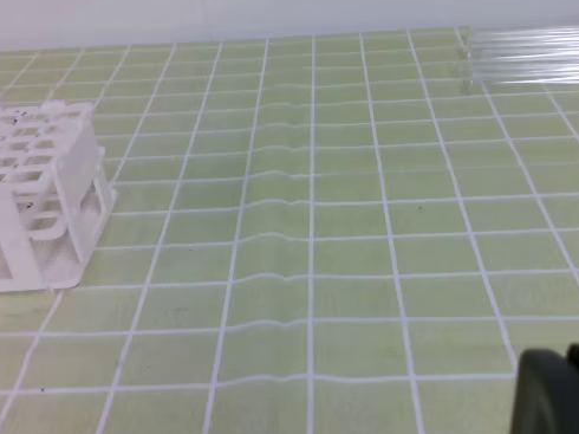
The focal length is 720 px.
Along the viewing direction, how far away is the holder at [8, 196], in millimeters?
361 mm
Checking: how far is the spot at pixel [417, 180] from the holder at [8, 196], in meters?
0.246 m
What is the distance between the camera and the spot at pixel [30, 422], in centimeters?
31.2 cm
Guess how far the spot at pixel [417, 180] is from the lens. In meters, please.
0.466 m
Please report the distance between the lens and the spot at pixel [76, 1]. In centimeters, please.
74.6 cm
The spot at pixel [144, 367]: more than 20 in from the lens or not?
nope
